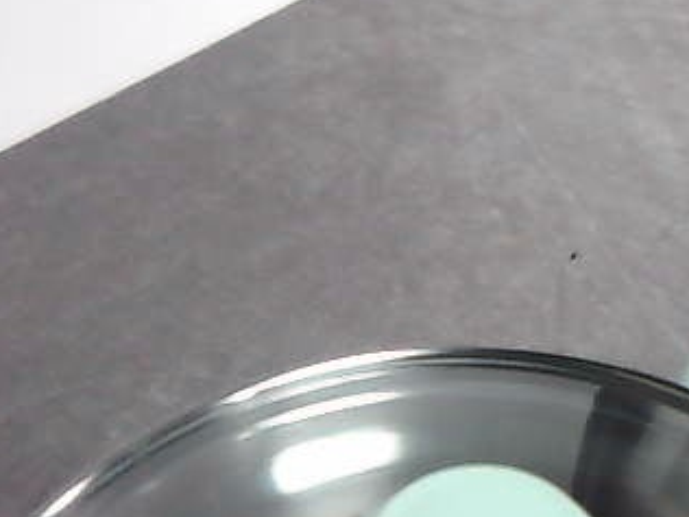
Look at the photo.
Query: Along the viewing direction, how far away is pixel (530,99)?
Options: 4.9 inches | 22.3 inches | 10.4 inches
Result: 22.3 inches
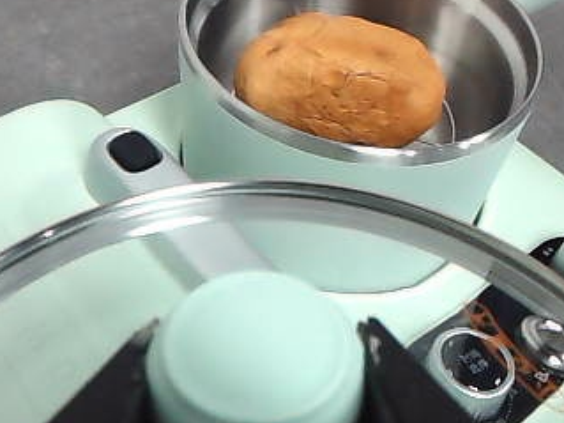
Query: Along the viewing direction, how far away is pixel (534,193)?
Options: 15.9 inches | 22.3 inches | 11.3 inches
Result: 15.9 inches
